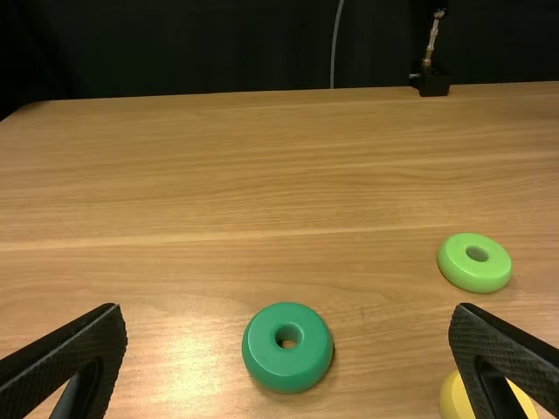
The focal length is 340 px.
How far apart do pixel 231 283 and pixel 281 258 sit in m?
0.05

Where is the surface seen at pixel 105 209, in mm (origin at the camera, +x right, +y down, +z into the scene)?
(-181, 2, 347)

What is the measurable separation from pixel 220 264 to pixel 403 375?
0.16 meters

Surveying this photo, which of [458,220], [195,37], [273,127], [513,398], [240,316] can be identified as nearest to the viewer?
[513,398]

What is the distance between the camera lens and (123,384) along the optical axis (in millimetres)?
213

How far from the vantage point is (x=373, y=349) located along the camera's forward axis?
22.7cm

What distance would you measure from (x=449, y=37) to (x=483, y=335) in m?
0.65

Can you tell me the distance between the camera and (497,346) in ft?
0.21

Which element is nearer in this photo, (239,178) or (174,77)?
(239,178)

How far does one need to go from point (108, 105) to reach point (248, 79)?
239 millimetres

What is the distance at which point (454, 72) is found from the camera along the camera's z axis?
617 mm

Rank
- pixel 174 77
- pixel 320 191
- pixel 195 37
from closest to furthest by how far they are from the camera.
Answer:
pixel 320 191, pixel 195 37, pixel 174 77

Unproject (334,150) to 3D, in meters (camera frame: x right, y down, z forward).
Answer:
(0.065, -0.071, 0.428)

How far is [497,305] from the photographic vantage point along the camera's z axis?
251 mm

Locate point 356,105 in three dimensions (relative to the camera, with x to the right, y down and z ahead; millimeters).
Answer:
(116, -159, 530)

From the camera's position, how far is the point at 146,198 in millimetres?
360

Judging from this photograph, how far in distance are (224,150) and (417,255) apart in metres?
0.26

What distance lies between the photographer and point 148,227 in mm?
326

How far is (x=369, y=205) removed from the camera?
0.34m

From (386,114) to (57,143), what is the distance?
46.3 centimetres

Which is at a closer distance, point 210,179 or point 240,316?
point 240,316

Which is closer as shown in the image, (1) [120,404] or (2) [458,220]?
(1) [120,404]

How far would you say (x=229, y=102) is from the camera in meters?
0.55
